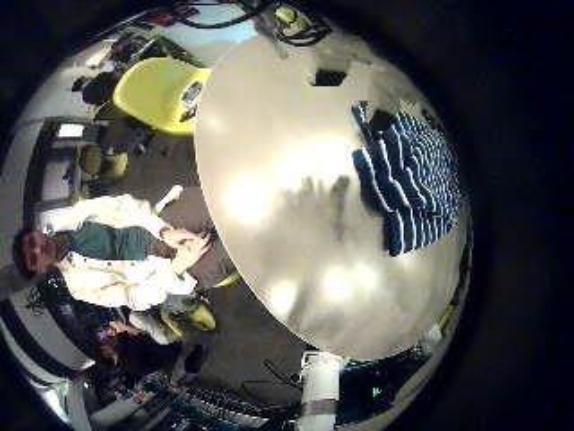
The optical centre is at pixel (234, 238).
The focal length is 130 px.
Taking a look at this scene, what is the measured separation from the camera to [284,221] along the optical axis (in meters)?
0.17

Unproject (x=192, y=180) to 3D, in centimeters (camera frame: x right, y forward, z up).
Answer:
(-37.7, 115.0, 54.0)

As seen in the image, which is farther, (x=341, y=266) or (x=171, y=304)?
(x=171, y=304)

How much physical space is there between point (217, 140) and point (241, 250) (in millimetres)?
184

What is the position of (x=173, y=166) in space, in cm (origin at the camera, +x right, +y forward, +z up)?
(-62.7, 121.3, 75.5)

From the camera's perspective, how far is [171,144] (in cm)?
117.8

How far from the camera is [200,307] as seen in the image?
1.31m

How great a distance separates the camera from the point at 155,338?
2.745ft

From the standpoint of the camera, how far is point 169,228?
1.610 ft

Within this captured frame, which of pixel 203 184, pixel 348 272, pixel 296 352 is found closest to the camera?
pixel 348 272

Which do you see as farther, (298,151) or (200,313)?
(200,313)

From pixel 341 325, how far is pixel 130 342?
4.567 feet

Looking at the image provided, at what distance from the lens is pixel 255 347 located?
47.82 inches

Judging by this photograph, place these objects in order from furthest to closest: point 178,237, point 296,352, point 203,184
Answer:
1. point 296,352
2. point 178,237
3. point 203,184

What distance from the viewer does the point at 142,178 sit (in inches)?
57.89

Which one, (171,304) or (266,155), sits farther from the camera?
(171,304)

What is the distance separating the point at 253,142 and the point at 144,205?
569mm

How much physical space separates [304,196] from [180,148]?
145.2 centimetres

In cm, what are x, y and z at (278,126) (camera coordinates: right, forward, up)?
(6.3, 14.8, 15.8)

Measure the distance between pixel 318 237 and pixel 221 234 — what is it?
0.472 feet

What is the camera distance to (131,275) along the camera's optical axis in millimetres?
466

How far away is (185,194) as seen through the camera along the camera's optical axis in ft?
1.58

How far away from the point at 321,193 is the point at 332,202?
18mm
